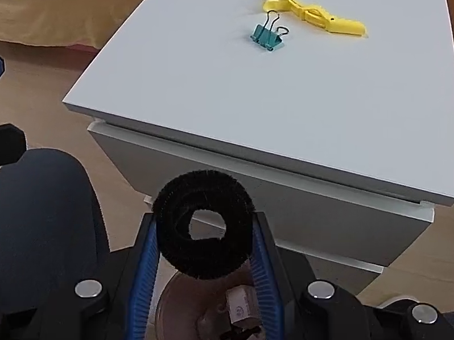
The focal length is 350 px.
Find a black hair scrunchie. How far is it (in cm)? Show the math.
Position in the image: (206, 189)
Edges: (197, 171), (215, 278)
Size in pixels = sqrt((215 - 197)^2 + (278 - 171)^2) = 109 px
Real size ≈ 3.8 cm
Distance from the camera = focal length * real size / size in pixels = 350 * 3.8 / 109 = 12.2 cm
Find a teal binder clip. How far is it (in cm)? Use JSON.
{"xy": [269, 37], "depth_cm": 29.6}
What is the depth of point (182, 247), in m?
0.114
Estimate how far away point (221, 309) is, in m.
0.582
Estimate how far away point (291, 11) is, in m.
0.322
